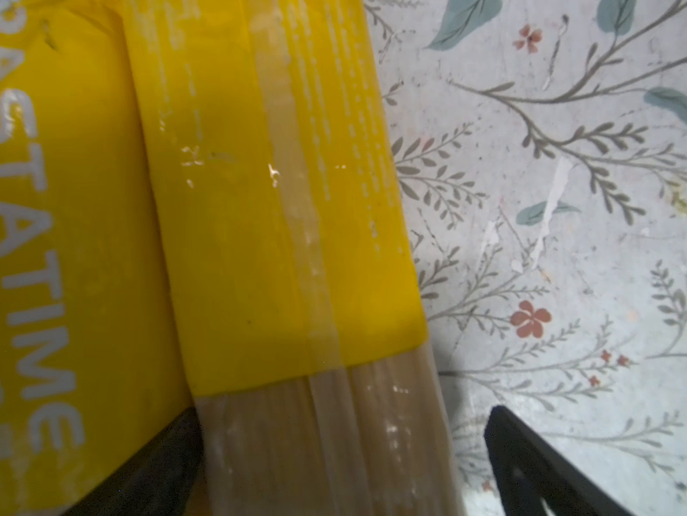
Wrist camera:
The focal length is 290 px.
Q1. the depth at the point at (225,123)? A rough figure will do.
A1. 8cm

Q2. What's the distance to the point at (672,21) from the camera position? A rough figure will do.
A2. 11cm

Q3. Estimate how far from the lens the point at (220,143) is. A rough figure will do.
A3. 8cm

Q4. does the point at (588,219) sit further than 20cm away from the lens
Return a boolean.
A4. False

